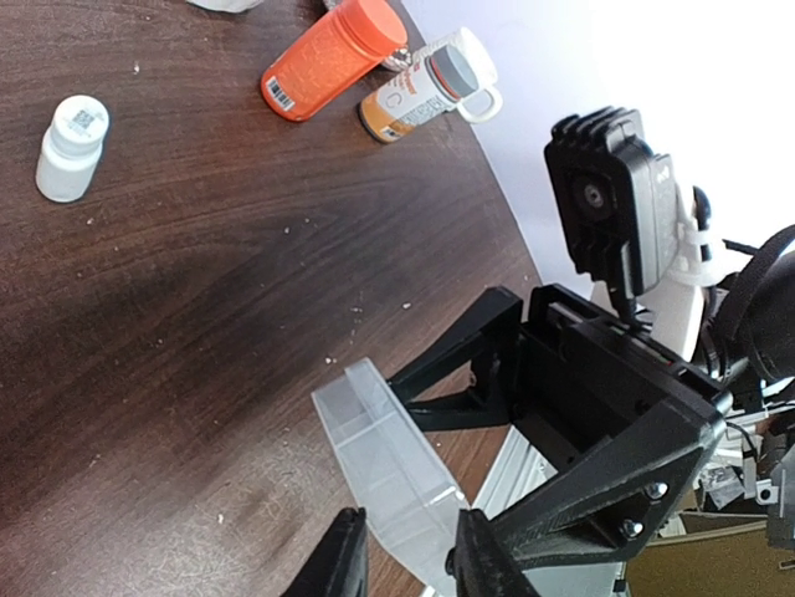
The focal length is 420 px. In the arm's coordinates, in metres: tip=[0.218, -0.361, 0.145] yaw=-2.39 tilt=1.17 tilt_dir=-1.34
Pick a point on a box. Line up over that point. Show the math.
Box: pixel (390, 467)
Spot straight below the gripper: (388, 527)
Error right in the picture ≈ 0.002 m
Error up in the picture ≈ 0.017 m
Picture right, in the arm's axes = (cos(yaw), sin(yaw)) = (cos(-2.39), sin(-2.39)) = (-0.731, -0.683)
Picture up, in the arm's axes = (-sin(yaw), cos(yaw)) = (0.683, -0.731)
Move = error right × picture right + error up × picture up = 0.002 × (-0.731, -0.683) + 0.017 × (0.683, -0.731) = (0.010, -0.014) m
New position = tip + move = (0.218, -0.361) + (0.010, -0.014) = (0.228, -0.375) m
Distance to move = √(0.010² + (-0.014)²) = 0.017 m
Lined up before moving (within 0.02 m)? 0.017 < 0.02, so yes
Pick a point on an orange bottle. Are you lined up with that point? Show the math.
Orange bottle: pixel (333, 56)
Spot straight below the gripper: (388, 527)
Error right in the picture ≈ -0.016 m
Error up in the picture ≈ 0.267 m
Picture right, in the arm's axes = (cos(yaw), sin(yaw)) = (cos(-2.39), sin(-2.39)) = (-0.731, -0.683)
Picture up, in the arm's axes = (-sin(yaw), cos(yaw)) = (0.683, -0.731)
Move = error right × picture right + error up × picture up = -0.016 × (-0.731, -0.683) + 0.267 × (0.683, -0.731) = (0.194, -0.184) m
New position = tip + move = (0.218, -0.361) + (0.194, -0.184) = (0.412, -0.545) m
Distance to move = √(0.194² + (-0.184)²) = 0.267 m
Lined up (within 0.02 m)? 0.267 ≥ 0.02, so no
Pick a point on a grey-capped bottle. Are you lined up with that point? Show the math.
Grey-capped bottle: pixel (416, 93)
Spot straight below the gripper: (388, 527)
Error right in the picture ≈ 0.075 m
Error up in the picture ≈ 0.331 m
Picture right, in the arm's axes = (cos(yaw), sin(yaw)) = (cos(-2.39), sin(-2.39)) = (-0.731, -0.683)
Picture up, in the arm's axes = (-sin(yaw), cos(yaw)) = (0.683, -0.731)
Move = error right × picture right + error up × picture up = 0.075 × (-0.731, -0.683) + 0.331 × (0.683, -0.731) = (0.171, -0.293) m
New position = tip + move = (0.218, -0.361) + (0.171, -0.293) = (0.389, -0.654) m
Distance to move = √(0.171² + (-0.293)²) = 0.339 m
Lined up (within 0.02 m)? 0.339 ≥ 0.02, so no
